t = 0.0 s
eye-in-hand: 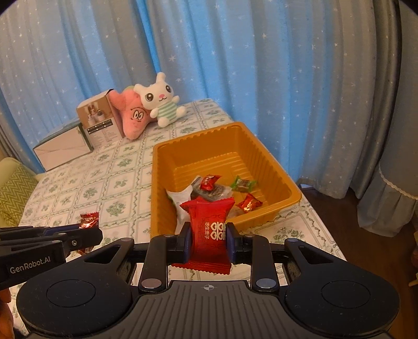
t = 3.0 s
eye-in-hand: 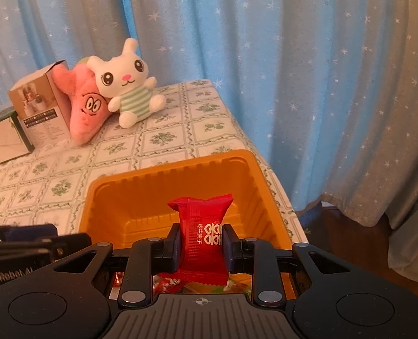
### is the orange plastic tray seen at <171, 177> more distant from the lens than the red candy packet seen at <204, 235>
Yes

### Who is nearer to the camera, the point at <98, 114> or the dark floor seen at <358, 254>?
point at <98, 114>

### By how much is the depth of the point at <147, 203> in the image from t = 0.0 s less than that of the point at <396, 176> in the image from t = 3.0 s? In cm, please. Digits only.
36.3

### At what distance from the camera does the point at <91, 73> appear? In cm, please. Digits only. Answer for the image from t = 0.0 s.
75.9

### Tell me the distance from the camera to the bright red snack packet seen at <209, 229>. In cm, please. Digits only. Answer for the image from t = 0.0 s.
12.8

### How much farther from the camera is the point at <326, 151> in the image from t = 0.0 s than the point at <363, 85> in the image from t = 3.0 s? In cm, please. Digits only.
35.7

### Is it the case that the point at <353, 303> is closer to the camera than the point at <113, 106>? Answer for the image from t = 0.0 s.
Yes

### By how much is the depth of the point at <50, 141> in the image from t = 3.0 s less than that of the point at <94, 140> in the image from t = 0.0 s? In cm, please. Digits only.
14.3

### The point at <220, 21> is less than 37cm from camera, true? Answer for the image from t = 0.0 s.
No

